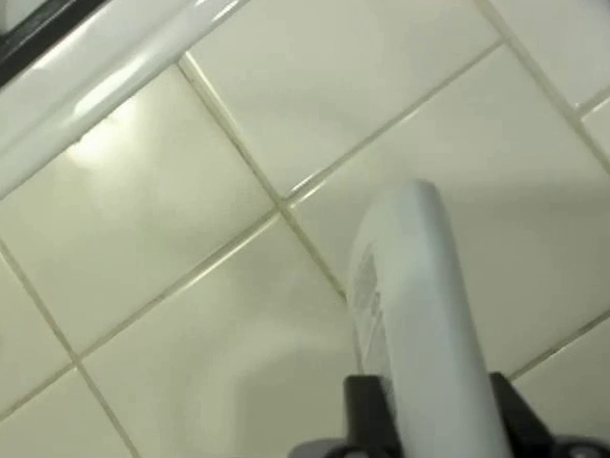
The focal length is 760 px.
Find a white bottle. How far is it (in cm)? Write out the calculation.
Position in the image: (417, 347)
Edge pixels: (391, 409), (489, 381)
Size in pixels = sqrt((489 - 391)**2 + (409 - 381)**2) = 102 px
Real size ~ 2.0 cm
Distance = focal length * real size / size in pixels = 760 * 2.0 / 102 = 14.9 cm
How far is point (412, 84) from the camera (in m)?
0.311
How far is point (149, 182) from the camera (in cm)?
33.4
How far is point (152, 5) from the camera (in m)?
0.343
